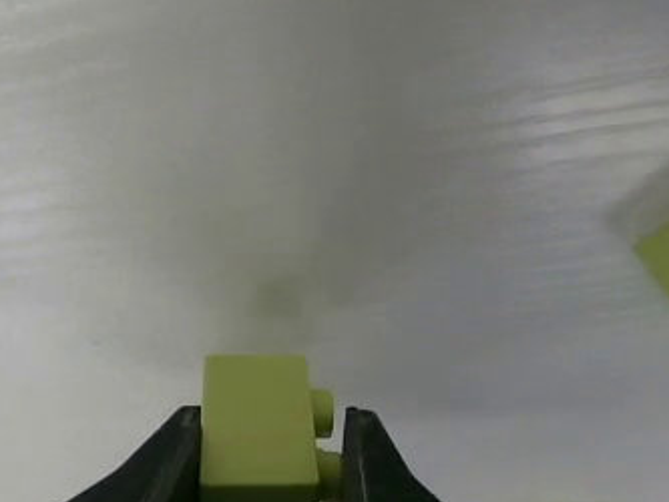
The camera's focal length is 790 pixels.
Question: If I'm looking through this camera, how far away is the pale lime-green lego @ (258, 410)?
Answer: 13.5 cm.

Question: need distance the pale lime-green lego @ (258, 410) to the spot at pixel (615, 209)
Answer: 8.2 cm.

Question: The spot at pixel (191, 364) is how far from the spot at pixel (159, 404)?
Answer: 1.4 cm.

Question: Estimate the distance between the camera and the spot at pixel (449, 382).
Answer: 18.2 cm.

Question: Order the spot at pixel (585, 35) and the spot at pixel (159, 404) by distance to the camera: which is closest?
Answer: The spot at pixel (585, 35).

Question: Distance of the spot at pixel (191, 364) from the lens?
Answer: 17.4 cm.

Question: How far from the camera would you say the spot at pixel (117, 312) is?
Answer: 16.5 cm.

